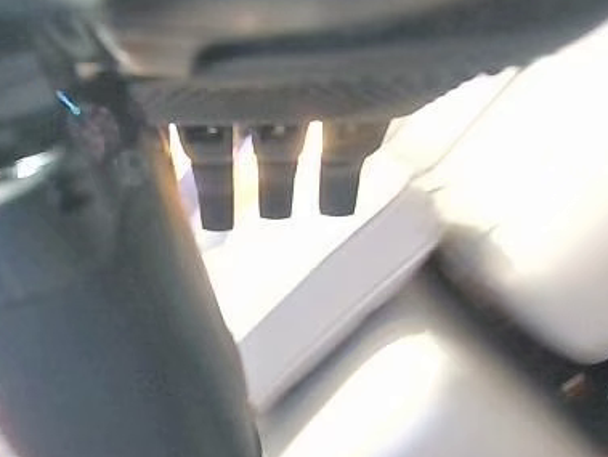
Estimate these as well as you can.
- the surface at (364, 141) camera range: 4.7 inches
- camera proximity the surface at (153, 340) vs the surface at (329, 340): the surface at (153, 340)
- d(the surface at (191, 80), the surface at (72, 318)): 1.3 inches
